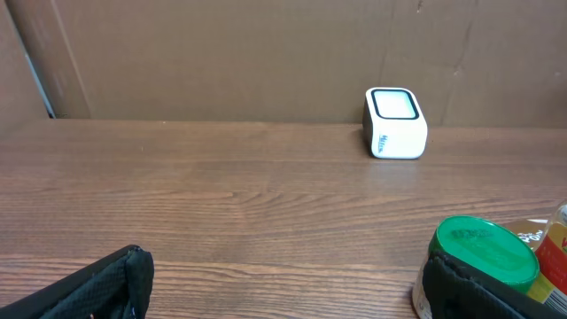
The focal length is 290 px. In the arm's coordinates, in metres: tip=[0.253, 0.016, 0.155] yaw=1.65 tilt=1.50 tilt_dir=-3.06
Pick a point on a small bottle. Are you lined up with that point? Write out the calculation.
Small bottle: at (547, 291)
Spot straight below the gripper: below the image
Gap right in the image ≈ 0.193 m
Gap up in the image ≈ 0.066 m
Image right, in the arm's axes = (cos(yaw), sin(yaw)) = (cos(1.65), sin(1.65)) = (-0.079, 0.997)
Image up, in the arm's axes = (-sin(yaw), cos(yaw)) = (-0.997, -0.079)
Move = gap right × image right + gap up × image up = 0.193 × (-0.079, 0.997) + 0.066 × (-0.997, -0.079) = (-0.081, 0.187) m
Goal = tip + move = (0.253, 0.016) + (-0.081, 0.187) = (0.172, 0.203) m
Distance to move = √((-0.081)² + 0.187²) = 0.204 m
Lined up (within 0.02 m)? 0.204 ≥ 0.02, so no
